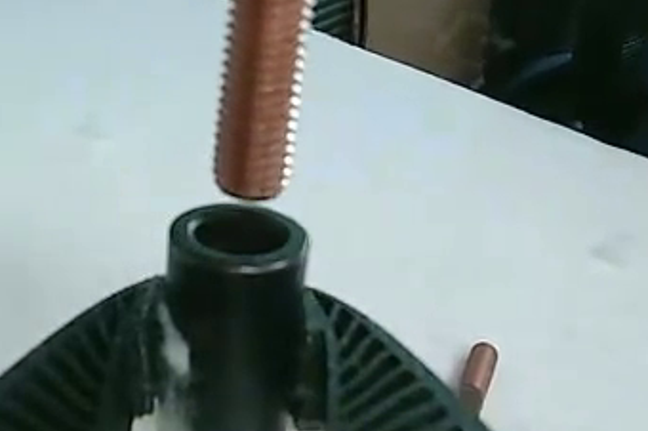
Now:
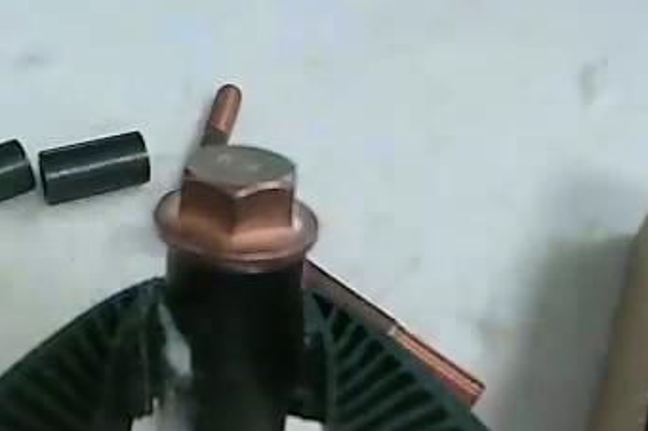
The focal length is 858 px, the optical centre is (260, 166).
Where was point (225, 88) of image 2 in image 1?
[480, 346]
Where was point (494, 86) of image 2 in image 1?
out of view
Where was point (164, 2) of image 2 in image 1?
[415, 251]
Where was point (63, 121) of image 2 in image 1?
hidden
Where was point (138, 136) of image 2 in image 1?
hidden
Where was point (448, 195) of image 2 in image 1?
out of view
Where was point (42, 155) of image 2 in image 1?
hidden
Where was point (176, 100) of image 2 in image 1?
[424, 350]
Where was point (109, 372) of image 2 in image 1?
on the gripper
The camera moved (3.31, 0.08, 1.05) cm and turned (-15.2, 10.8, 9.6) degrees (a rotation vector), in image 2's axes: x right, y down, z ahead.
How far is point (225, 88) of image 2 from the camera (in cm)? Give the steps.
In image 1: (480, 346)
Lens distortion: small
With the camera's turn undone = (480, 346) rotated by (15.2, -10.8, -9.6) degrees = (318, 90)
Disparity in x = 318 - 225 = 93 px
Pixels from centre = 318 - 260 = 58 px
Depth = (focal length * move right - pixels from centre * move ahead) / disparity = (858 * 3.31 - 58 * 1.05) / 93 = (2839.98 - 60.9) / 93 = 2779.08 / 93 = 29.9 cm
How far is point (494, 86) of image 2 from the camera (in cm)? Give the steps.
In image 1: out of view, so can't triangulate
Depth by eye ~ 33.0 cm
